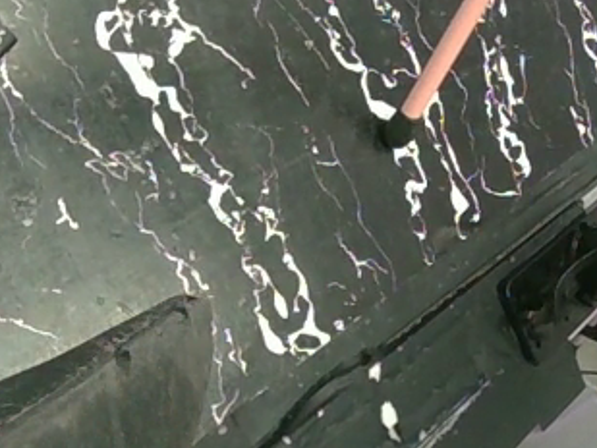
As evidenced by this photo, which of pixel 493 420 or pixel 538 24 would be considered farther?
pixel 538 24

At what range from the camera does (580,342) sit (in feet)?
2.102

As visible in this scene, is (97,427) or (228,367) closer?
(97,427)

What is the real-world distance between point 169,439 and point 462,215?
0.468 metres

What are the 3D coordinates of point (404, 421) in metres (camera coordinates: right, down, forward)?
(0.069, 0.126, 0.531)

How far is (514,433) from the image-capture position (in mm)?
584

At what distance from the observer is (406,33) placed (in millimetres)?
570

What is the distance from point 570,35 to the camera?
26.92 inches

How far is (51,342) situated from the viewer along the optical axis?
0.416 metres

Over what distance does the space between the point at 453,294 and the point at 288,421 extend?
0.153 meters

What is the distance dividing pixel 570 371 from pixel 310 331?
249mm

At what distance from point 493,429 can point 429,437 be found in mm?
62

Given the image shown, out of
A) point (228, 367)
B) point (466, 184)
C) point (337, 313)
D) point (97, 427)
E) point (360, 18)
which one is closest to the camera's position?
point (97, 427)

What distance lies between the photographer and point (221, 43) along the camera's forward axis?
0.486 metres

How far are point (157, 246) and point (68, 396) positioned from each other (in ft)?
1.143

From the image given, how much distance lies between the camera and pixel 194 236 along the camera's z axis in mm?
464

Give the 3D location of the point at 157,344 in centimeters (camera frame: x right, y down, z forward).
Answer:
(-2.0, 1.8, 13.1)

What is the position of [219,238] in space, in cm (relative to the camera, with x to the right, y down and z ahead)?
(-4.0, 0.8, 47.1)

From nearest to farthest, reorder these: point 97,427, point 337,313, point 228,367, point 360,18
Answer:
point 97,427, point 228,367, point 337,313, point 360,18

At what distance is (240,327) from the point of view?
1.550ft

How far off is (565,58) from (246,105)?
32.0cm

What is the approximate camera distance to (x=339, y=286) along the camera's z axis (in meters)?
0.513

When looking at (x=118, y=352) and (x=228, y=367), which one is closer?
(x=118, y=352)
